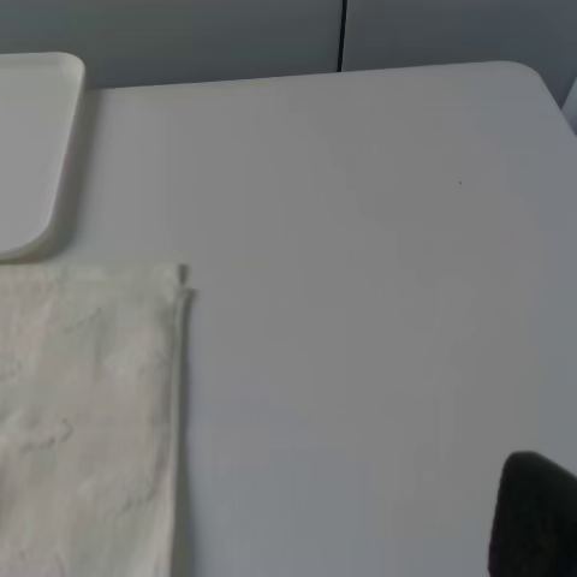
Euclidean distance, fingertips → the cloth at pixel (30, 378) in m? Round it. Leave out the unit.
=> 0.35
